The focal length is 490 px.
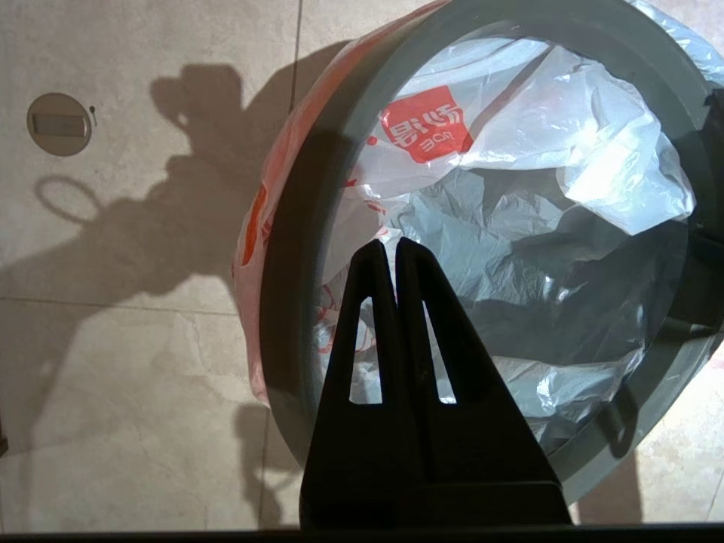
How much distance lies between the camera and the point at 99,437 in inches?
22.00

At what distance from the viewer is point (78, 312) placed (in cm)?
52.2

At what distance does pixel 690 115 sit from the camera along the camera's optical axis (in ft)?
0.703

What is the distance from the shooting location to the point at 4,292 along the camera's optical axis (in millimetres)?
510

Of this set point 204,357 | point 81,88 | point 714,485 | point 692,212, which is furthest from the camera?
point 714,485

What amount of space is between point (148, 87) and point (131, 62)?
28 millimetres

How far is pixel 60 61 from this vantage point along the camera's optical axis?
467 mm

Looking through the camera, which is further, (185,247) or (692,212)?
(185,247)

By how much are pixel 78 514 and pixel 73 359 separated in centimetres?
20.9

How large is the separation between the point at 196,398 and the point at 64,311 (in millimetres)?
174

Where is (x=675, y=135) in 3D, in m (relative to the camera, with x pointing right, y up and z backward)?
(0.136, 0.059, -0.216)

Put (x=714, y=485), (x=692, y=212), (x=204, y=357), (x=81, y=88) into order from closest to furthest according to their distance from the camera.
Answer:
(x=692, y=212)
(x=81, y=88)
(x=204, y=357)
(x=714, y=485)

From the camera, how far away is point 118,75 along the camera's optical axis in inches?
18.70

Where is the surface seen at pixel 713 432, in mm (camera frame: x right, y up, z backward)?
(452, -208, -634)

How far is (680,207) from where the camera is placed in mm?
221

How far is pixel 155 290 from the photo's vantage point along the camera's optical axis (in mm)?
523

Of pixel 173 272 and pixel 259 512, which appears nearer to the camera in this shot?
pixel 173 272

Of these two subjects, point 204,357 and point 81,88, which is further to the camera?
point 204,357

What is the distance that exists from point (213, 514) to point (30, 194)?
1.411ft

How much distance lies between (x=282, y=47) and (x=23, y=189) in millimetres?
304

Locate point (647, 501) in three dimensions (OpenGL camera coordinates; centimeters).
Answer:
(37.9, -30.7, -65.2)

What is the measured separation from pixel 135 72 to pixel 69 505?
1.688 feet

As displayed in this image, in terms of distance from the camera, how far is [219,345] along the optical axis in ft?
1.783
